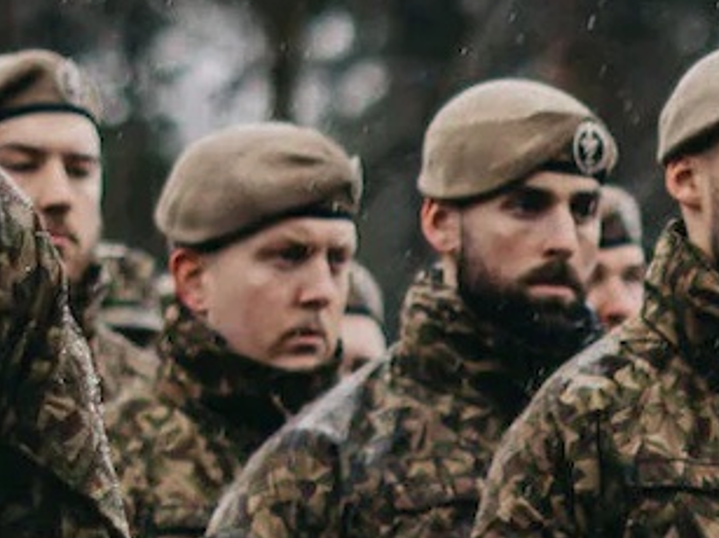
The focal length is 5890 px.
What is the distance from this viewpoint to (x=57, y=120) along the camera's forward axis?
54.4ft

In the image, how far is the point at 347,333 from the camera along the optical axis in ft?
63.8

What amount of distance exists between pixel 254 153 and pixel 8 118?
109cm

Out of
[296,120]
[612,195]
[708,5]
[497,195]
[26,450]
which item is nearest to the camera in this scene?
[26,450]

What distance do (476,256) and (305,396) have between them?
1.64 meters

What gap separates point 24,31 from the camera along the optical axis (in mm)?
27067

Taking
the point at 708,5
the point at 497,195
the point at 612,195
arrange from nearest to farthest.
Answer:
1. the point at 497,195
2. the point at 612,195
3. the point at 708,5

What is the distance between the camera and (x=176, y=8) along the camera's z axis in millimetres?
28407

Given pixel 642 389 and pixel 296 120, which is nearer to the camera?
pixel 642 389

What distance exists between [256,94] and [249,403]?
519 inches

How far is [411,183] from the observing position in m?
30.7

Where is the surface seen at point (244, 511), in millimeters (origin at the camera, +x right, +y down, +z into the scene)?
(-265, 559, 13590)

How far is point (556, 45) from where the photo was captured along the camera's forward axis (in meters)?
31.8

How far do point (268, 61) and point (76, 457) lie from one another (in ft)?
62.5

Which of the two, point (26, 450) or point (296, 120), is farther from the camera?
point (296, 120)

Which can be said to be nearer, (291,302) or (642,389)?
(642,389)

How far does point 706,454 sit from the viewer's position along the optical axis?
1200cm

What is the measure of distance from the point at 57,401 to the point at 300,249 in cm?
668

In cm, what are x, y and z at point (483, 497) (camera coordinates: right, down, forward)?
(26, 47, 1217)

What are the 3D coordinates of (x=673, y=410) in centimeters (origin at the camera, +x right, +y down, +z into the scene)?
(64, 29, 1208)

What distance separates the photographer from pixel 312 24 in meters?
30.2

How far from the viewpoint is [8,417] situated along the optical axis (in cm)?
896

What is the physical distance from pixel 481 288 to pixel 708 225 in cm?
152
